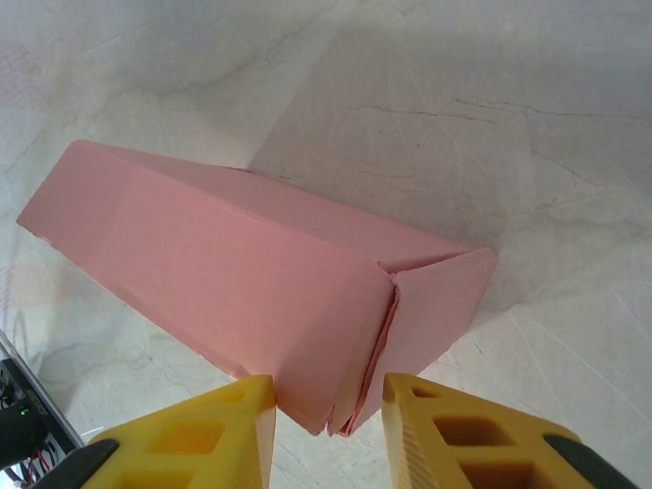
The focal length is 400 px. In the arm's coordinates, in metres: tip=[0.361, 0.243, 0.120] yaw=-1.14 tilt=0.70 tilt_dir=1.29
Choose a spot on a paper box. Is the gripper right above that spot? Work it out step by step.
Paper box: pixel (290, 284)
Spot straight below the gripper: (327, 396)
Error right in the image ~ -0.012 m
Error up in the image ~ 0.025 m
Image right, in the arm's axes = (cos(yaw), sin(yaw)) = (cos(-1.14), sin(-1.14)) = (0.418, -0.909)
Image up, in the arm's axes = (-sin(yaw), cos(yaw)) = (0.909, 0.418)
Move = error right * image right + error up * image up = -0.012 * (0.418, -0.909) + 0.025 * (0.909, 0.418) = (0.018, 0.021) m
Target = tip + move = (0.361, 0.243) + (0.018, 0.021) = (0.379, 0.264) m
Distance to move = sqrt(0.018**2 + 0.021**2) = 0.028 m
Lined up (within 0.02 m)? 0.028 >= 0.02, so no
